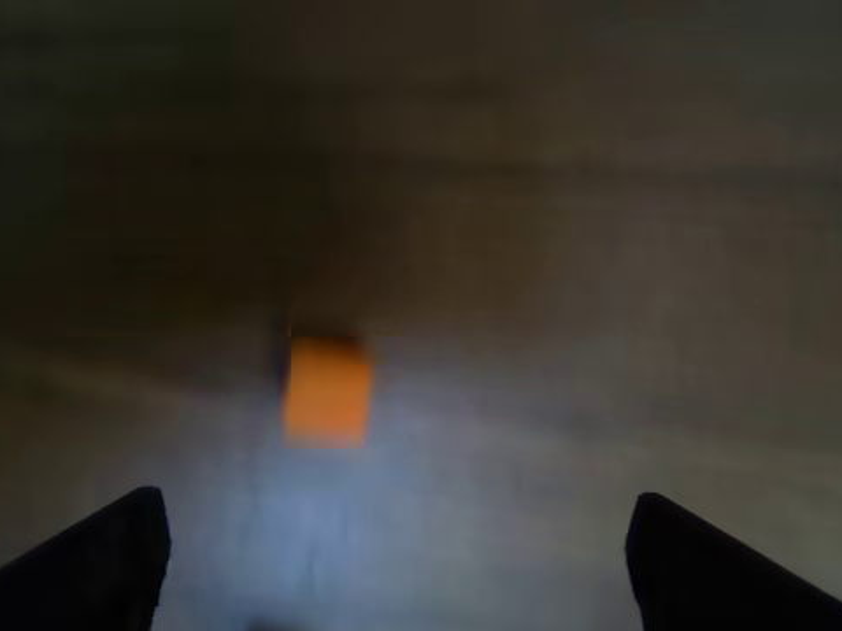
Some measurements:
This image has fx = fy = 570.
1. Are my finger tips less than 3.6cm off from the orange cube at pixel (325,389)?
no
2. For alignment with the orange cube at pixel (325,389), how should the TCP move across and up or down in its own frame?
left: 2.6cm / down: 2.5cm
